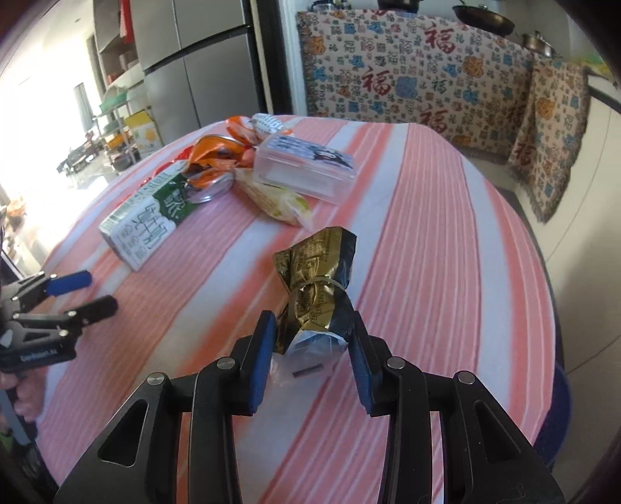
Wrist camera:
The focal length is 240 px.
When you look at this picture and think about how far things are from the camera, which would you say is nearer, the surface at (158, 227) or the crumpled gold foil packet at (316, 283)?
The crumpled gold foil packet at (316, 283)
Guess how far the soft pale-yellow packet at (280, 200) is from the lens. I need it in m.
0.178 m
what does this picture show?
A wrist or hand-held gripper camera view of a kitchen table with a striped cover, several packages on it, and a second gripper at the left edge.
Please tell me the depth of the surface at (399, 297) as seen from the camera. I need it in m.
0.142 m
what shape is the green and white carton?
rectangular box
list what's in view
gripper jaws, foil packet, other packages, striped tablecloth, pans, fridge
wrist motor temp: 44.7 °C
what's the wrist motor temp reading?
The wrist motor temp reads 44.7 °C.
